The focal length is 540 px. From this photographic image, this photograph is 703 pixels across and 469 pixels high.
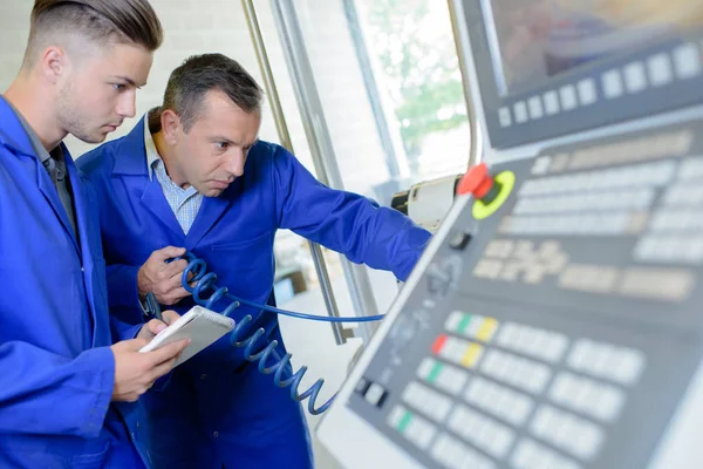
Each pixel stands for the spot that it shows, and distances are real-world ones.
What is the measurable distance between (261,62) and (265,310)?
2.38ft

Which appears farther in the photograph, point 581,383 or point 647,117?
point 647,117

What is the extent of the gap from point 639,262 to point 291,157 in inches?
44.2

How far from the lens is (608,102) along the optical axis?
483 millimetres

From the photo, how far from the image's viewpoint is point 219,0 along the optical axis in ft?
9.38

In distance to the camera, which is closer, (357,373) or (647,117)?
(647,117)

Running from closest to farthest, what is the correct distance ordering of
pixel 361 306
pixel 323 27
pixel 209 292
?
pixel 209 292 < pixel 361 306 < pixel 323 27

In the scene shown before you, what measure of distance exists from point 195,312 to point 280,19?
123 centimetres

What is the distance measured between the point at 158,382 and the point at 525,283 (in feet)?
3.41

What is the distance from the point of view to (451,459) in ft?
1.32

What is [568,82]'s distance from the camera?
1.68ft

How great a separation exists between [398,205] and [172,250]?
1.87ft

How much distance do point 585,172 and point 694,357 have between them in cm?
21

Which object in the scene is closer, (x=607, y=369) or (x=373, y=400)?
(x=607, y=369)

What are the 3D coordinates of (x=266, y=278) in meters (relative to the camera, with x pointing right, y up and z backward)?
(-0.22, -0.11, -1.42)

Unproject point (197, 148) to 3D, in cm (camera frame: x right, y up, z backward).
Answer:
(-36, 20, -128)

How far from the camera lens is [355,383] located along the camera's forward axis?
1.85ft

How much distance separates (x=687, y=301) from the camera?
13.5 inches

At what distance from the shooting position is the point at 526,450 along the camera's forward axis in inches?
14.2

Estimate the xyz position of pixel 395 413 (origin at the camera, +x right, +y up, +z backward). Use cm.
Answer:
(4, -16, -49)

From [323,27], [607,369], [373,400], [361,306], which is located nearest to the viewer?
[607,369]

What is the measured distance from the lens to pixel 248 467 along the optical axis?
139cm

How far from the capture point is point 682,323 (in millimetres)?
339
